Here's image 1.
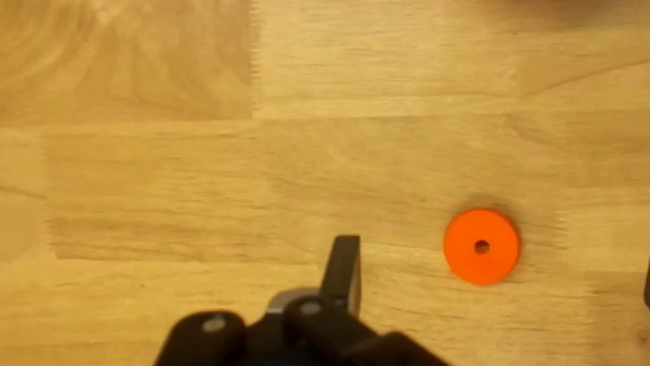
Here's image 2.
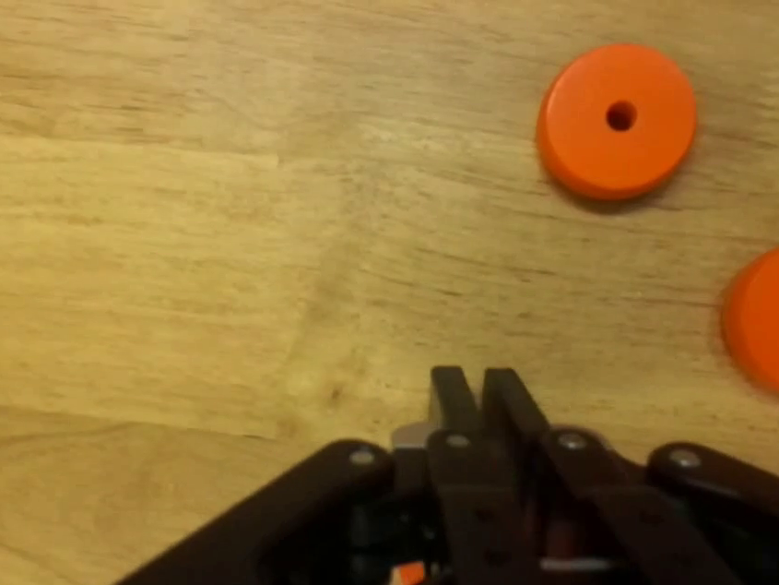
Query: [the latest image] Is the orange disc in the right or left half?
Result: right
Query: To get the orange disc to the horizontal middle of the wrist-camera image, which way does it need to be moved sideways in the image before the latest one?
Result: left
